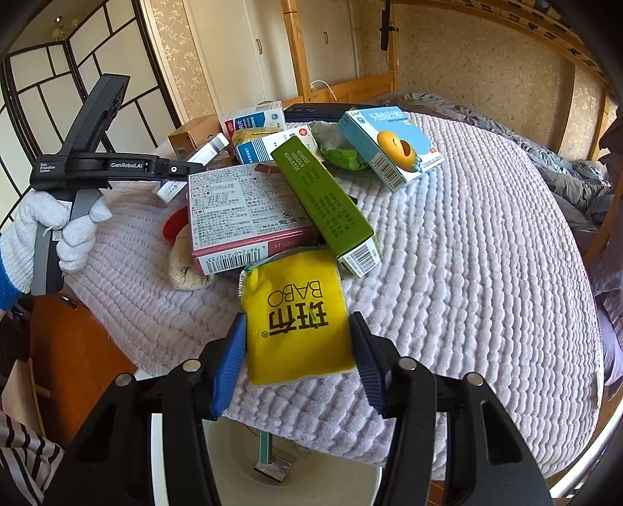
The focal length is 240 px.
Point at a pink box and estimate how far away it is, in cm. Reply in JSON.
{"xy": [245, 211], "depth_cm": 14.4}
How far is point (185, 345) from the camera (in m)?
0.135
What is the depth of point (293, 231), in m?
0.136
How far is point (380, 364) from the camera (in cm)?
7.6
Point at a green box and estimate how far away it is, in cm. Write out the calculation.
Location: (345, 229)
Edges: (311, 217), (346, 194)
Size in the image = sqrt((346 - 311)**2 + (217 - 194)**2) = 42 px
Actual size ~ 2.2 cm
Distance = focal length * actual size / size in the image = 240 * 2.2 / 42 = 12.6 cm
